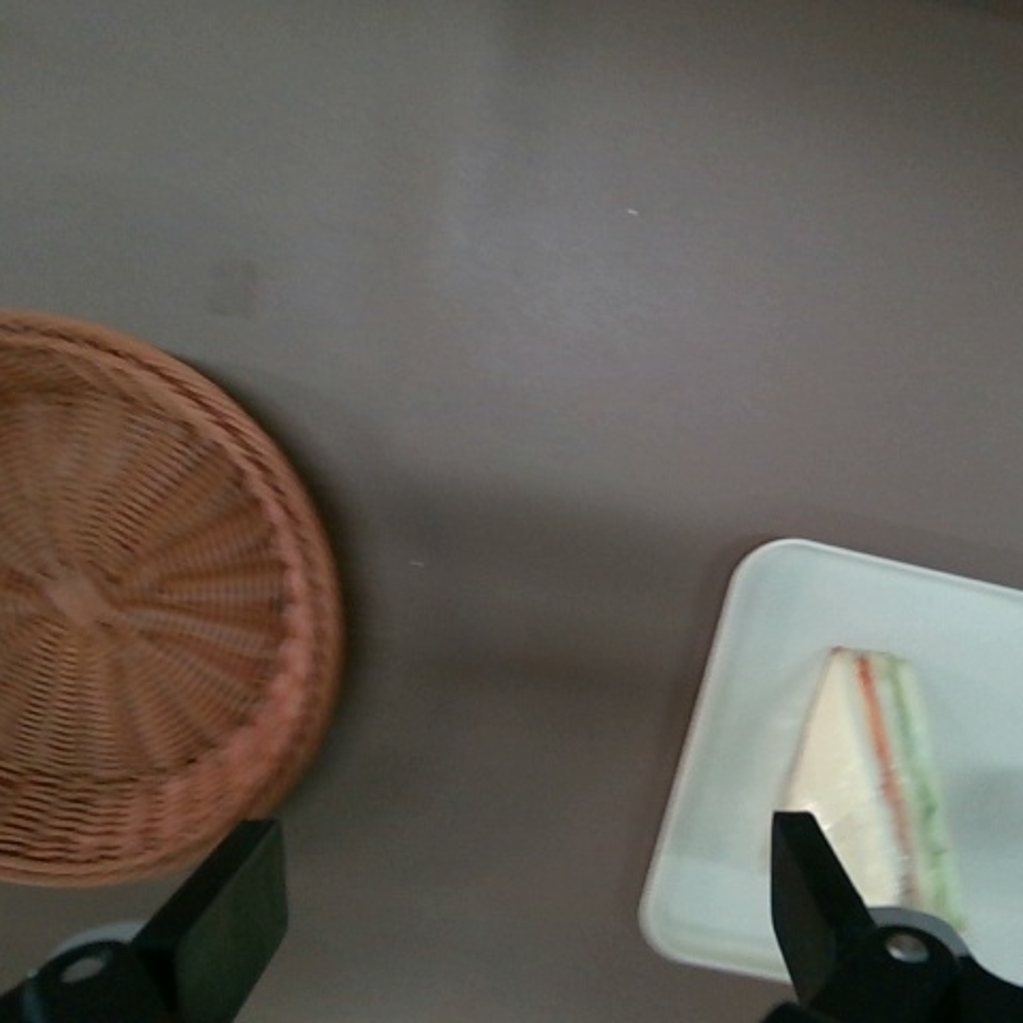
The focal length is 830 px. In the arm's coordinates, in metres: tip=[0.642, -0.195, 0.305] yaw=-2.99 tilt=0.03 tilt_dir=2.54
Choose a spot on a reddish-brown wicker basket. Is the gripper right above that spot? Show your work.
Reddish-brown wicker basket: pixel (120, 602)
Spot straight below the gripper: (547, 517)
Gap right in the picture ≈ -0.236 m
Gap up in the picture ≈ -0.042 m
Picture right, in the arm's axes = (cos(yaw), sin(yaw)) = (cos(-2.99), sin(-2.99)) = (-0.989, -0.151)
Picture up, in the arm's axes = (-sin(yaw), cos(yaw)) = (0.151, -0.989)
Move = gap right · picture right + gap up · picture up = -0.236 · (-0.989, -0.151) + (-0.042) · (0.151, -0.989) = (0.227, 0.077) m
Goal = tip + move = (0.642, -0.195) + (0.227, 0.077) = (0.869, -0.118) m
Distance to move = √(0.227² + 0.077²) = 0.240 m
Lined up (within 0.02 m)? 0.240 ≥ 0.02, so no
